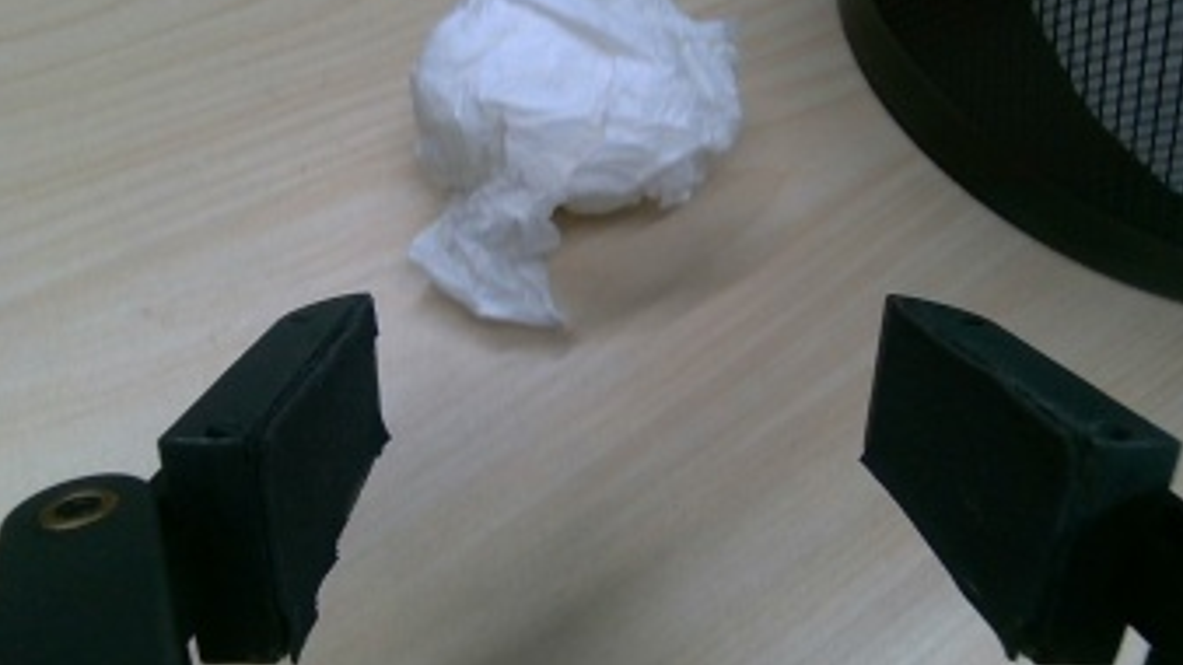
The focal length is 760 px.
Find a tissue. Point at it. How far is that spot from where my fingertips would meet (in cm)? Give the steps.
Where the fingertips would meet: at (632, 351), depth ≈ 11.2 cm
Tissue: at (575, 89), depth ≈ 14.2 cm
Forward = object depth − fingertip depth = 14.2 − 11.2 = 3.0 cm
Right of the fingertips ≈ -0.8 cm
Down from the fingertips ≈ -4.7 cm
Straight-line distance = √(forward² + right² + down²) = √(3.0² + (-0.8)² + (-4.7)²) = 5.6 cm
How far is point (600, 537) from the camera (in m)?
0.141
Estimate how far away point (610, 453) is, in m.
0.150
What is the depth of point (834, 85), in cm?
20.9
